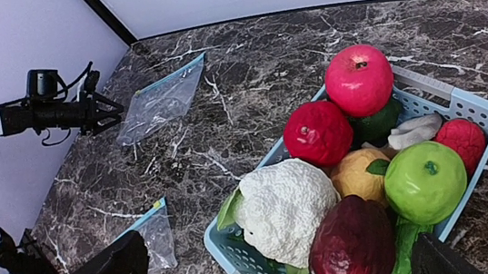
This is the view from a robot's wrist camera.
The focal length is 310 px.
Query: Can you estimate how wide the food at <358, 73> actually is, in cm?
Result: 7.3 centimeters wide.
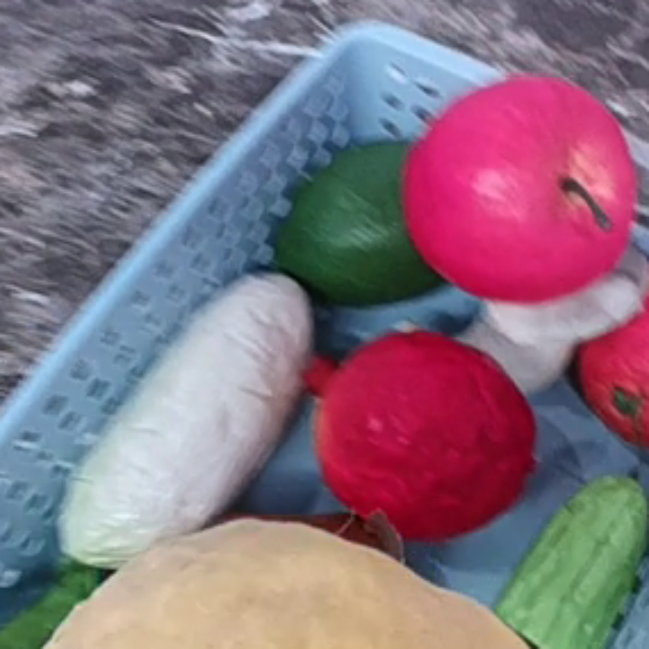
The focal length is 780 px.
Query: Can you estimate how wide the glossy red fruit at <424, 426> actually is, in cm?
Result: 7.3 centimeters wide.
